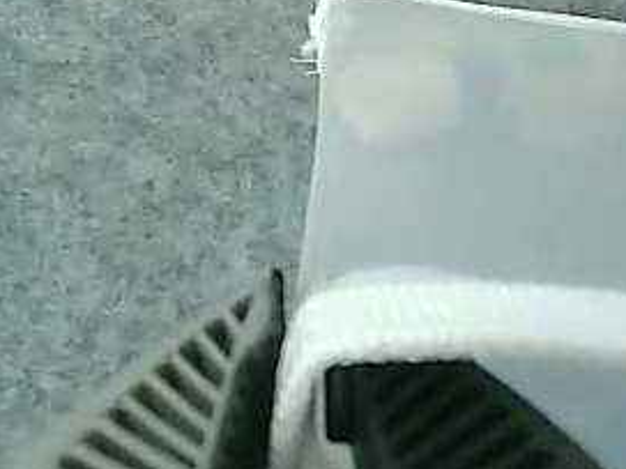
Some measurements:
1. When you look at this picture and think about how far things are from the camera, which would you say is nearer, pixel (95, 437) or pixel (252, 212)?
pixel (95, 437)
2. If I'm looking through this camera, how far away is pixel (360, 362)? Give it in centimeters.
About 11.4 centimeters from the camera.
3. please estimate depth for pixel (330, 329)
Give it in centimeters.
It's 11.4 centimeters away.
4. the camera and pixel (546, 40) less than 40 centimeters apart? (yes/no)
Yes.
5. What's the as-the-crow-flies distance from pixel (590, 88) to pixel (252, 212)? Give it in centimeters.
Around 9.9 centimeters, point to point.
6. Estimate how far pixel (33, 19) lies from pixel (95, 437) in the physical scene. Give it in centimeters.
Approximately 20.7 centimeters.
